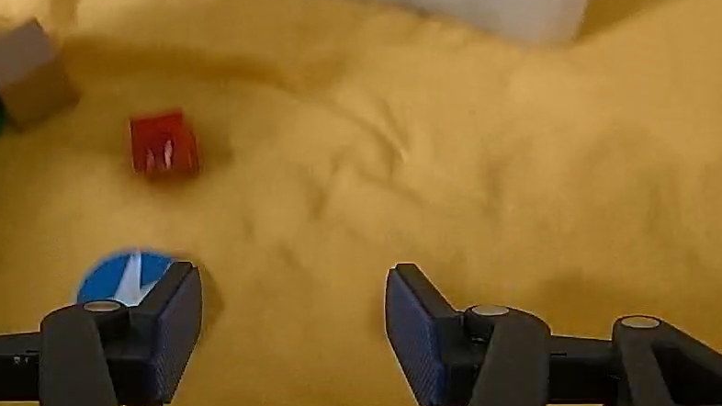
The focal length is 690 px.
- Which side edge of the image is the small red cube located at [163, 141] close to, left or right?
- left
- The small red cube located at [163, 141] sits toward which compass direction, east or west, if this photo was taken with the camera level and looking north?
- west
